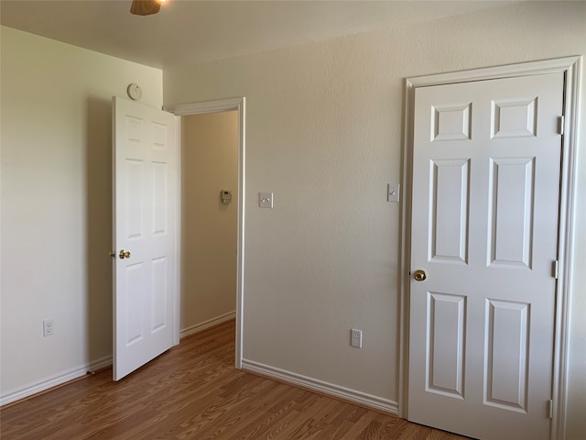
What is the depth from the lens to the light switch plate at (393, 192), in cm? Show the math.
Opposite edges: (393, 183), (393, 202)
True size parallel to the image plane ≈ 11.9 cm
Size in the image = 202 - 183 = 19 px
Focal length ≈ 440 px
Distance = focal length * true size / size in the image = 440 * 11.9 / 19 = 275.6 cm
